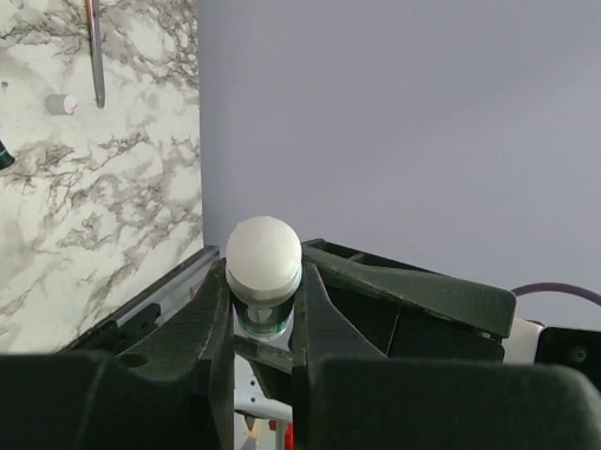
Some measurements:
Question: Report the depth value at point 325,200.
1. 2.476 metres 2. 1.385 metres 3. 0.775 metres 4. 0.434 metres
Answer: 3

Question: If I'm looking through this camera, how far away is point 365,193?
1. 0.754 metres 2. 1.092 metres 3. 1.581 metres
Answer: 1

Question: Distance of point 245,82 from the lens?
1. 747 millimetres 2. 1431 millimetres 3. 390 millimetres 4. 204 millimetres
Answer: 1

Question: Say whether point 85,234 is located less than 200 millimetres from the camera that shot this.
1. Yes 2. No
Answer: 2

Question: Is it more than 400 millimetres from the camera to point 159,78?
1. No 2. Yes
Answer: 2

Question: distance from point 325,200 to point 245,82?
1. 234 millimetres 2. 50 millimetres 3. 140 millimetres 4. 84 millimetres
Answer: 1

